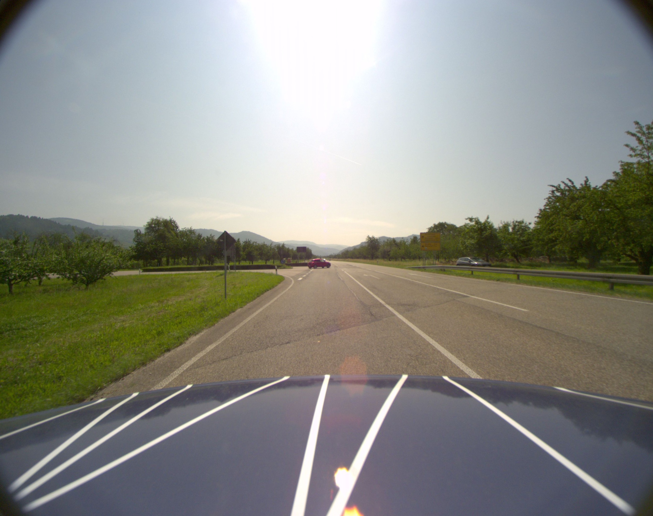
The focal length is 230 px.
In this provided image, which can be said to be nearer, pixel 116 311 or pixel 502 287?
pixel 116 311

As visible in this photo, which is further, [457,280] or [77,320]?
[457,280]

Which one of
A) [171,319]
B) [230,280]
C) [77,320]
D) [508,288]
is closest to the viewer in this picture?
[171,319]

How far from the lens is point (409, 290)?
11214 mm

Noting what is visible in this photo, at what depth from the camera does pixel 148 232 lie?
2456 inches

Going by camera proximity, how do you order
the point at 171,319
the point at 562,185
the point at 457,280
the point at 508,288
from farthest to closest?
the point at 562,185 > the point at 457,280 > the point at 508,288 > the point at 171,319

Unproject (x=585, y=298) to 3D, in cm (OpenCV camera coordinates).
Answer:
(928, 135, 827)

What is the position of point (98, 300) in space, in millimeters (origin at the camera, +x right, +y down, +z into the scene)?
(-11542, 1983, 11520)

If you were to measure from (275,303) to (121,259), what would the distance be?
655 inches

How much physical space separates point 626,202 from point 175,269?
155 ft

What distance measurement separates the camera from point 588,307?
6964 millimetres

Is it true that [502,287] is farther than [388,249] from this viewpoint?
No

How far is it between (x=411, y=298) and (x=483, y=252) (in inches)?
967

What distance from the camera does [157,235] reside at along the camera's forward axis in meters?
61.2

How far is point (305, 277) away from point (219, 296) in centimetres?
952

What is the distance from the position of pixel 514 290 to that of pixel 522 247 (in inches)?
1027

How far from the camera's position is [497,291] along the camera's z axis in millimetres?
10203

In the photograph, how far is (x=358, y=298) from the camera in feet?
31.3

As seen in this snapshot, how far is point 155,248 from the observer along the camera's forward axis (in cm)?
5783

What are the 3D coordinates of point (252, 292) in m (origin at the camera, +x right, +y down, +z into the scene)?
(-3.57, 1.52, 10.86)

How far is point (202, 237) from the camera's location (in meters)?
74.2

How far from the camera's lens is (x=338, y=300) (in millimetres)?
8931

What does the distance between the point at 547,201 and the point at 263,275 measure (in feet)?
108
